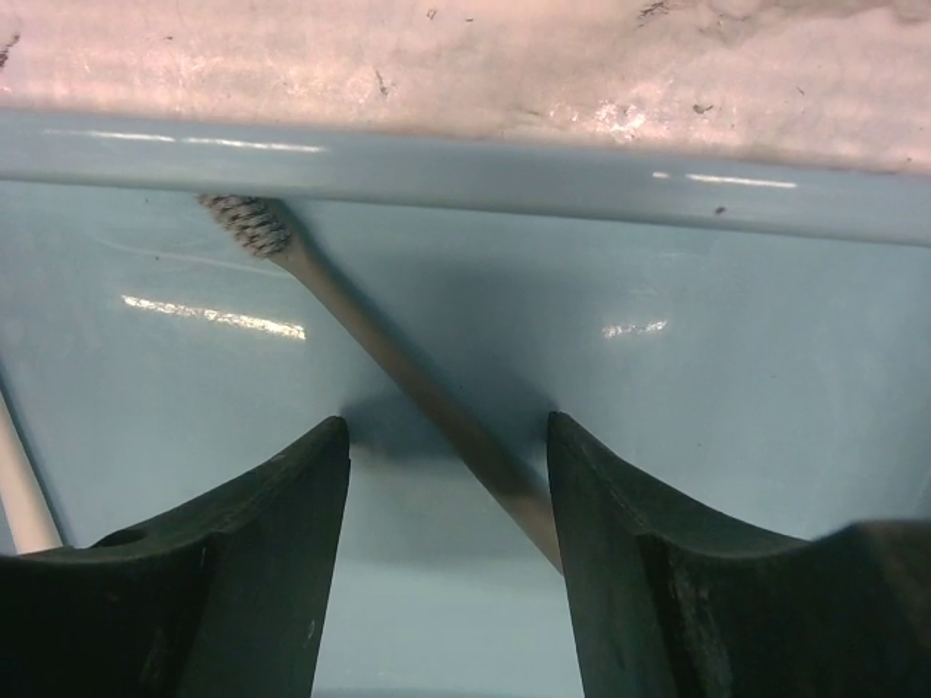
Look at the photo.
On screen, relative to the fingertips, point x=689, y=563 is lower.
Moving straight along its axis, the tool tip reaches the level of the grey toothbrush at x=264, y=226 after 2.0cm.
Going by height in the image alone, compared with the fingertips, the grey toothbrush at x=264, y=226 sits higher.
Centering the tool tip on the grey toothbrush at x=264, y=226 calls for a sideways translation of 3.9cm left.
